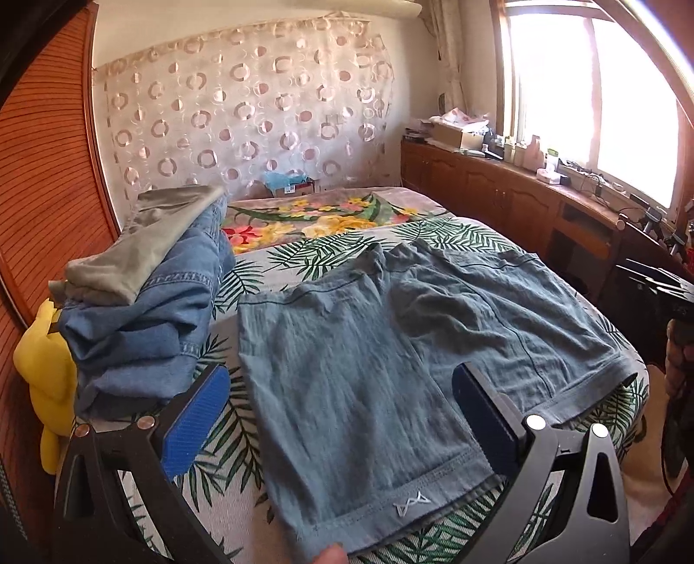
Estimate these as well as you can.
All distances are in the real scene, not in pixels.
Input: Determine the distance from the spot at <246, 173> to the spot at <439, 321>.
Output: approximately 1.95 meters
Input: Answer this for the image: the spot at <384, 86> closer to the camera than the spot at <512, 199>? True or false?
Output: false
Input: Looking at this photo, what's the depth of the spot at <439, 321>?
Output: approximately 0.26 meters
